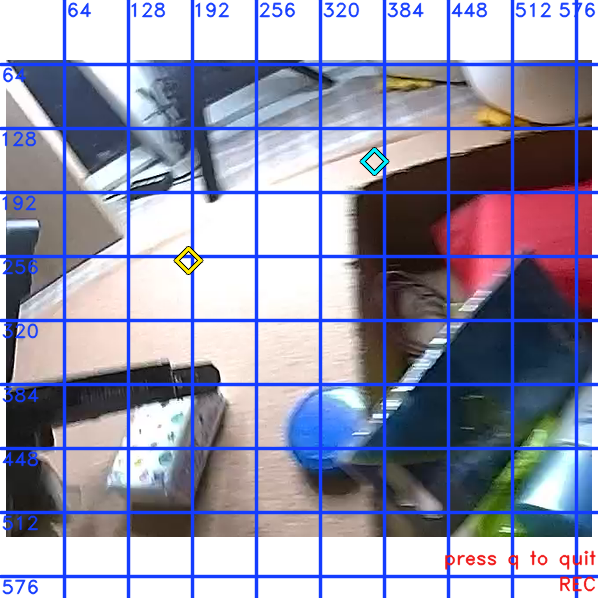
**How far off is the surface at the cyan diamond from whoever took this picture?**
It's roughly 42.6 cm from the lens.

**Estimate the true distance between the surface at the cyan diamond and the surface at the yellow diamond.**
Close to 17.2 cm.

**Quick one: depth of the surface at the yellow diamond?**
45.2 cm.

